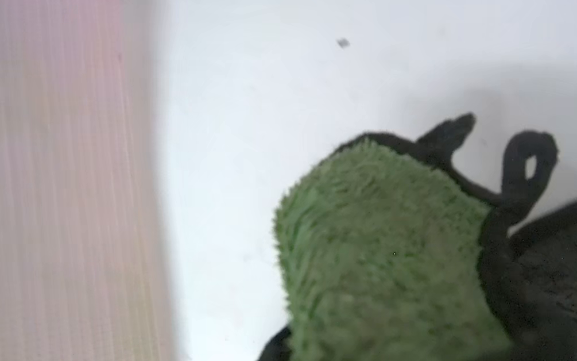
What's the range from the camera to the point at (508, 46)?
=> 16.8 centimeters.
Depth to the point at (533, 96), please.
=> Around 16.0 centimeters.
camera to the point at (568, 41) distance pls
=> Depth: 15.9 centimeters.
